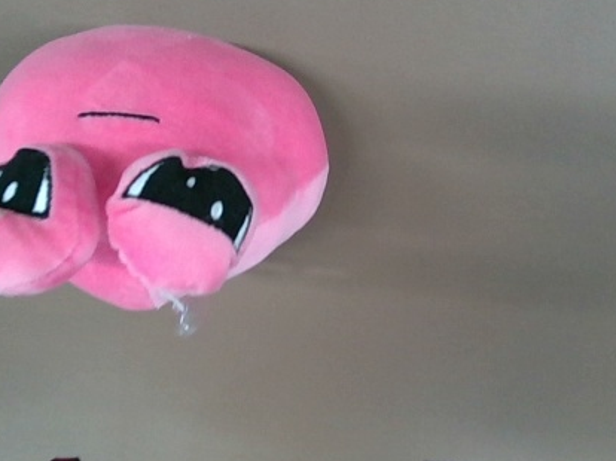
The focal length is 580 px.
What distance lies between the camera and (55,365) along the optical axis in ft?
1.545

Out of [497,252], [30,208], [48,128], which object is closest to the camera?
[30,208]

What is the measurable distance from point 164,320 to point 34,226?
260mm

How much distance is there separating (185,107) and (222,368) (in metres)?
0.269

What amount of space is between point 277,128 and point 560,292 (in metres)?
0.271

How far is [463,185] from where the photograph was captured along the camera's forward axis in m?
0.402

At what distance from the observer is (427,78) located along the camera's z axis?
0.373 metres

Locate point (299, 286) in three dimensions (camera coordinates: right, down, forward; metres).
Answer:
(-0.006, 0.043, 0.437)

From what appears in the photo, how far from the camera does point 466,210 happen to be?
1.347 feet

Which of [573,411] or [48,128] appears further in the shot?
[573,411]

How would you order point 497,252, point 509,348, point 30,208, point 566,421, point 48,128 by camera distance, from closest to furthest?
point 30,208, point 48,128, point 497,252, point 509,348, point 566,421

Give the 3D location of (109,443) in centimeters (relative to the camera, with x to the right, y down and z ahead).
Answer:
(-18.1, 19.4, 50.7)

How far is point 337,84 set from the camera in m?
0.375

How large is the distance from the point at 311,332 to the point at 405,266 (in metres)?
0.091

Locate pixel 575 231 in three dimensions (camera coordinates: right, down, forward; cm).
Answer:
(19.1, 0.1, 41.6)

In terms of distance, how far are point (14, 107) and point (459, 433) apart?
0.426 meters

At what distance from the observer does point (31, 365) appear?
47.1 cm

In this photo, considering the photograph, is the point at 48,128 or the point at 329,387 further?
the point at 329,387

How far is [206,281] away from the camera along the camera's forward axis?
211 millimetres

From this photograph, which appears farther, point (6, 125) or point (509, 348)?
point (509, 348)

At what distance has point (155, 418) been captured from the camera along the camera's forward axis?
0.494 meters

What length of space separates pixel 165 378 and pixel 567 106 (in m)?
0.366

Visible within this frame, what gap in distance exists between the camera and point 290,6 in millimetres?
356
